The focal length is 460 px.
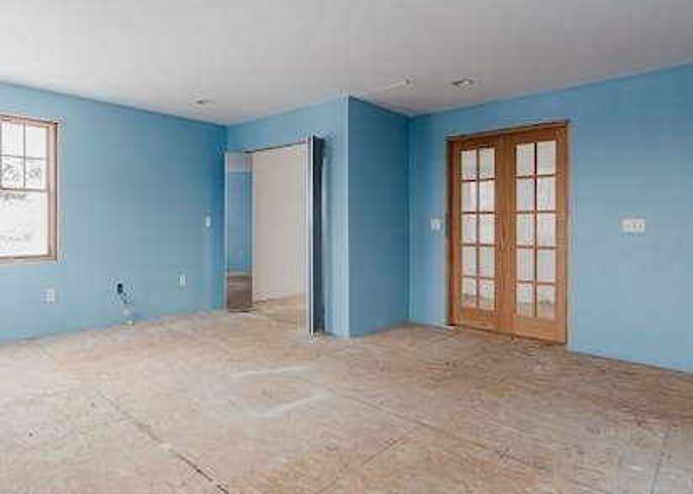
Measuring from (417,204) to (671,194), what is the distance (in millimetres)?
2375

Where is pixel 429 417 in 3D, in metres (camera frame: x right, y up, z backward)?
(0.48, -1.01, -2.91)

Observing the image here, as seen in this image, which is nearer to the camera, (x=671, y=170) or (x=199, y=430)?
(x=199, y=430)

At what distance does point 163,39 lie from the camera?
3153 mm

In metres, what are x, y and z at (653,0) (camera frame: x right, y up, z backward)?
(1.77, 1.44, -2.77)

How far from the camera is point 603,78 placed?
421cm

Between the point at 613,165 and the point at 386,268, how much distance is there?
2.37 m

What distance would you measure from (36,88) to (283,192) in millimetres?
3586

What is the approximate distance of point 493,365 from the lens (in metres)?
4.01

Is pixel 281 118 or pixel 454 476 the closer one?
pixel 454 476

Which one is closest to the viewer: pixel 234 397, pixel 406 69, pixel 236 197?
pixel 234 397

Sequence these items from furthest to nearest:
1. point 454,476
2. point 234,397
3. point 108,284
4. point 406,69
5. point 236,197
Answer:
1. point 236,197
2. point 108,284
3. point 406,69
4. point 234,397
5. point 454,476

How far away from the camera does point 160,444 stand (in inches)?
96.6

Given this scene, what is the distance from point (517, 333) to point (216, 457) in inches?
139

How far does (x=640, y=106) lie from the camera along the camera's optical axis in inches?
163

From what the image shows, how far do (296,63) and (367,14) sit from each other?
1009mm

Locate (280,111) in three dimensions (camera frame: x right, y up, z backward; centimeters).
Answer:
(-80, 161, -533)

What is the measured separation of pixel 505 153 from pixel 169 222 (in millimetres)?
3934

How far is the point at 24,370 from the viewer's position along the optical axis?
351cm

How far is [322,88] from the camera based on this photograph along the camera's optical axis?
4.41 metres

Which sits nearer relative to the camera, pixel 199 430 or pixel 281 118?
pixel 199 430

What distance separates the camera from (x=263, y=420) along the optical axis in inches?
110

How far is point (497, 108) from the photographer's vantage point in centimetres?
490
